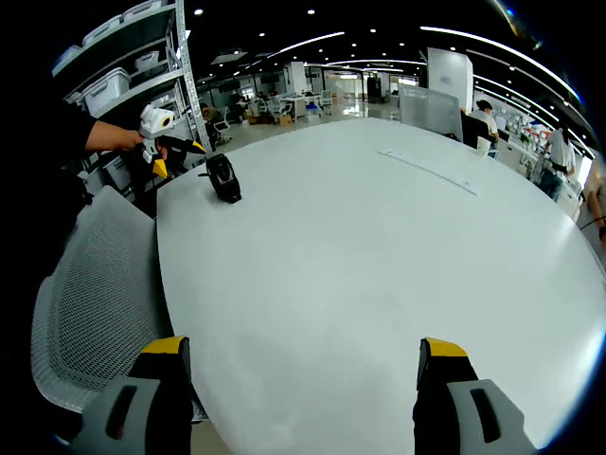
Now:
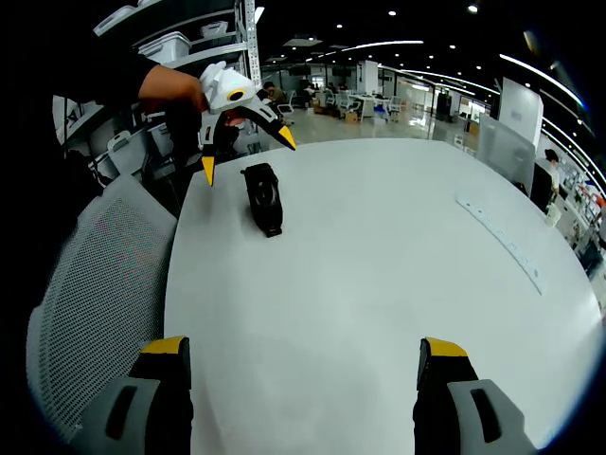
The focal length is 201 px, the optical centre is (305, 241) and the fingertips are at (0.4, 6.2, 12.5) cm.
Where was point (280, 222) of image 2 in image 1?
[240, 191]
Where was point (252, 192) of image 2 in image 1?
[214, 173]
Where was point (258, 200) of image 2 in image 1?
[220, 177]
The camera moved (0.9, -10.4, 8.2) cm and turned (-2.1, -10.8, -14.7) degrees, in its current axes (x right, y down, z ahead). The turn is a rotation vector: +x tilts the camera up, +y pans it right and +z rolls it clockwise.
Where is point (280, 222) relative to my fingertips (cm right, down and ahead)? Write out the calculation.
In image 1: (240, 191)
Lens distortion: too large to triangulate
Estimated depth ≈ 29.4 cm
Right of the camera = (x - centre x) × depth / focal length = (280 - 305) × 29.4 / 201 = -3.7 cm
Down from the camera = (y - centre y) × depth / focal length = (222 - 241) × 29.4 / 201 = -2.8 cm
From the fingertips = (right, down, depth) - fingertips = (-3.7, -2.8, 29.4) - (0.4, 6.2, 12.5) = (-4.1, -9.0, 16.9) cm
Between the fingers? no
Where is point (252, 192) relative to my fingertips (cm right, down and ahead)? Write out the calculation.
In image 1: (214, 173)
Lens distortion: too large to triangulate
Estimated depth ≈ 29.0 cm
Right of the camera ≈ -8.1 cm
Down from the camera ≈ -7.4 cm
From the fingertips = (right, down, depth) - fingertips = (-8.1, -7.4, 29.0) - (0.4, 6.2, 12.5) = (-8.5, -13.6, 16.5) cm
Between the fingers? no
